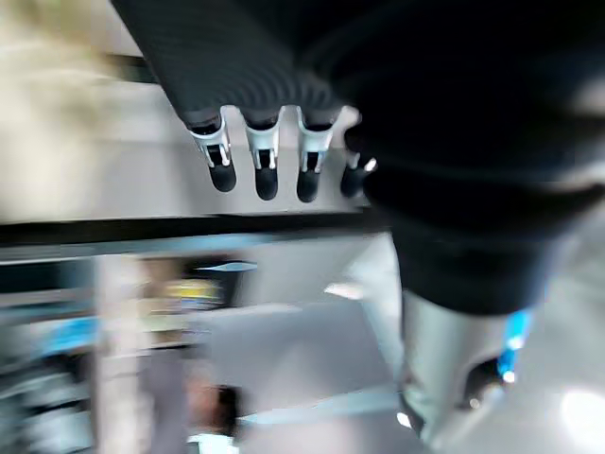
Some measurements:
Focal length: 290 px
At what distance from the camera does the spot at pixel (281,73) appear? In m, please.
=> About 0.083 m
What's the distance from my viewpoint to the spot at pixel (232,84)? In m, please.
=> About 0.093 m
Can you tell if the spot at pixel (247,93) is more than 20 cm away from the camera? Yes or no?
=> No
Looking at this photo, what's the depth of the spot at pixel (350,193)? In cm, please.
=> About 22.9 cm
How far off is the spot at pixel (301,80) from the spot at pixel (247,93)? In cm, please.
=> About 2.1 cm
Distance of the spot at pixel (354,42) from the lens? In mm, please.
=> About 60 mm
